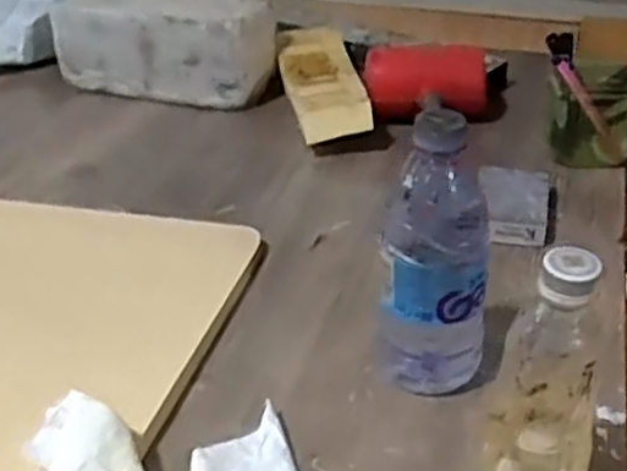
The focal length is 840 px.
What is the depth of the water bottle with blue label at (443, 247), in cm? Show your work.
Edges: (435, 98), (435, 395)
True span ~ 19.3 cm
Span in pixels = 395 - 98 = 297 px
Distance from the camera = focal length * true span / span in pixels = 840 * 19.3 / 297 = 54.6 cm
